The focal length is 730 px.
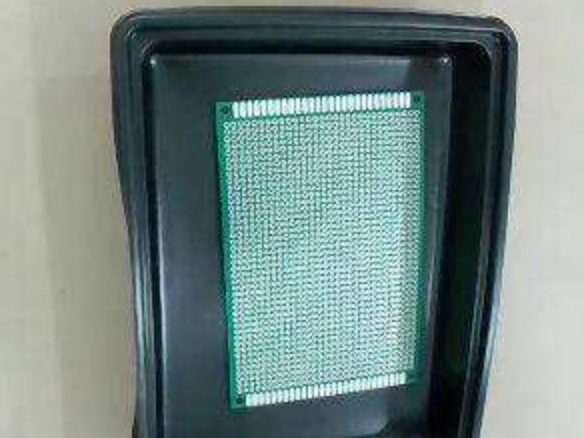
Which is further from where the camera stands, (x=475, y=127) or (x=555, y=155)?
(x=555, y=155)

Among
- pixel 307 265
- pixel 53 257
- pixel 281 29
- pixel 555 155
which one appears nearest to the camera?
pixel 281 29

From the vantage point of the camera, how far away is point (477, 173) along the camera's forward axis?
0.860 ft

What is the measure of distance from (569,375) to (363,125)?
16.6cm

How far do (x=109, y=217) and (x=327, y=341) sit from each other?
9.9 centimetres

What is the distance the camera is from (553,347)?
32.3 centimetres

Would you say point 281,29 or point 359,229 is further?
point 359,229

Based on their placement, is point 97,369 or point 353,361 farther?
point 353,361

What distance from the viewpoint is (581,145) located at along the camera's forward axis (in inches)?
11.90

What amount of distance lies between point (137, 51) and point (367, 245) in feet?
0.390

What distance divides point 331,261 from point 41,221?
109 millimetres

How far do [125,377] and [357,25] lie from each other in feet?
0.505

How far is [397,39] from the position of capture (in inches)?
9.45

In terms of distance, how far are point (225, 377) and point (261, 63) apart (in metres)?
0.119

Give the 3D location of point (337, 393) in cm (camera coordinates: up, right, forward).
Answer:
(-7.1, 2.0, 29.0)

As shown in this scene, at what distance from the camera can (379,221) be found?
278 millimetres

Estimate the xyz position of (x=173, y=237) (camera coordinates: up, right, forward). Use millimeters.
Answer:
(-6, -42, 257)

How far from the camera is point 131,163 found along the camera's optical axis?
216mm

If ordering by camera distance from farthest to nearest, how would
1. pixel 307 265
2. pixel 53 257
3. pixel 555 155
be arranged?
pixel 555 155, pixel 307 265, pixel 53 257

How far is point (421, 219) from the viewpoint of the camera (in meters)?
0.283

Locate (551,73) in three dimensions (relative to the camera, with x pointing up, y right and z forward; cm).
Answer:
(6.1, 11.1, 29.0)

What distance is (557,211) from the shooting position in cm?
30.6

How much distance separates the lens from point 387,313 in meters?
0.289
